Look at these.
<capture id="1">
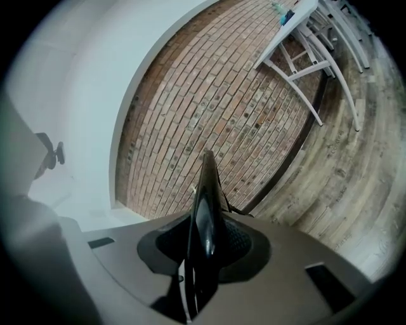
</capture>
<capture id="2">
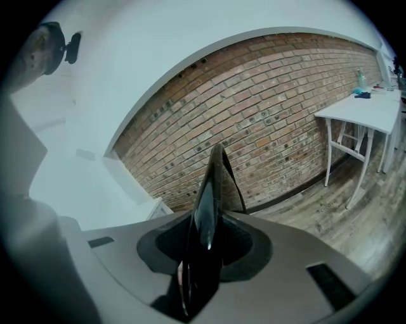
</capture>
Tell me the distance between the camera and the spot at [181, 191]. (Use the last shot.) 36.1 inches
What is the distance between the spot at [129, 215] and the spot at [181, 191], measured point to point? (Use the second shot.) 23.3 inches
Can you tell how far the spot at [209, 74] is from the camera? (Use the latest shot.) 18.8 inches
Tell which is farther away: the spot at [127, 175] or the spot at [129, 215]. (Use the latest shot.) The spot at [127, 175]
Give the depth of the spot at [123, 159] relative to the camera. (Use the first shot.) 29.1 inches
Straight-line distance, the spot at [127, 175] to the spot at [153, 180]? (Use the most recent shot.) 13.3 inches
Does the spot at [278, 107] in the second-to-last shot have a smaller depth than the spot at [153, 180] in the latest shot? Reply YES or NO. YES
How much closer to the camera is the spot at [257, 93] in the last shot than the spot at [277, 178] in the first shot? 9.5 inches
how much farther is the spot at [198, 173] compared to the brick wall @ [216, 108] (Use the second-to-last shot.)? 6.6 inches
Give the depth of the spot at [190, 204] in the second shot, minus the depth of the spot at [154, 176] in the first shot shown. 8.2 inches
